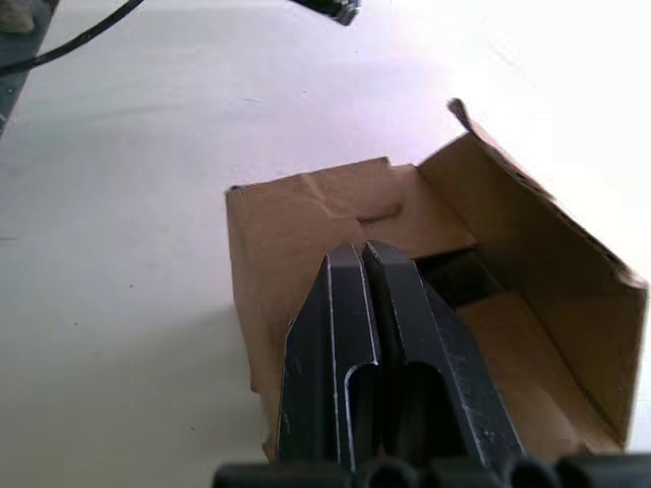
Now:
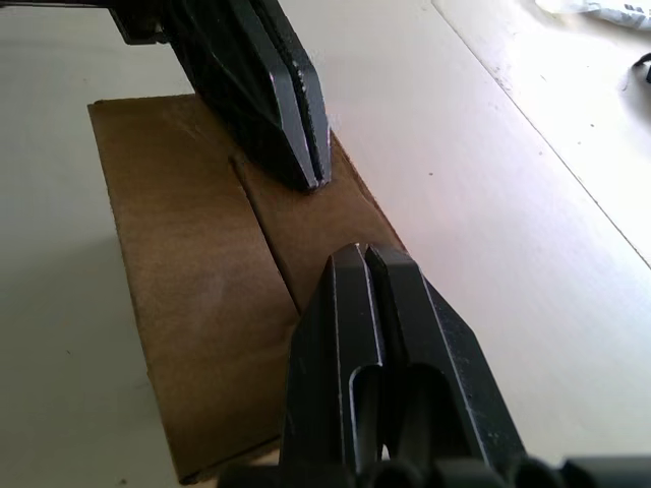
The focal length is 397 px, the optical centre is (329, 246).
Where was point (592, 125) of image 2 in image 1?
out of view
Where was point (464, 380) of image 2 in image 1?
on the gripper
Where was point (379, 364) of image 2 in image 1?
on the gripper
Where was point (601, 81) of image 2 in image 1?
out of view
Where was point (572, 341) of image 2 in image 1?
out of view
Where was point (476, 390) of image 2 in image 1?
on the gripper
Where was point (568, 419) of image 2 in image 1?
out of view
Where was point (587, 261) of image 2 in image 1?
out of view
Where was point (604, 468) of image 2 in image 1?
on the gripper
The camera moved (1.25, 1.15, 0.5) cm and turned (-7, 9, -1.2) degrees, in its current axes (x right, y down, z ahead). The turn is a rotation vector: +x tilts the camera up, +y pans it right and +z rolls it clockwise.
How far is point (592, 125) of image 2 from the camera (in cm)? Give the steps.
Same point in image 1: out of view, so can't triangulate
Depth: about 27.8 cm
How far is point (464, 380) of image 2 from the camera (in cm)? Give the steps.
Same point in image 1: it moves with the camera, so can't triangulate
Depth: about 5.9 cm
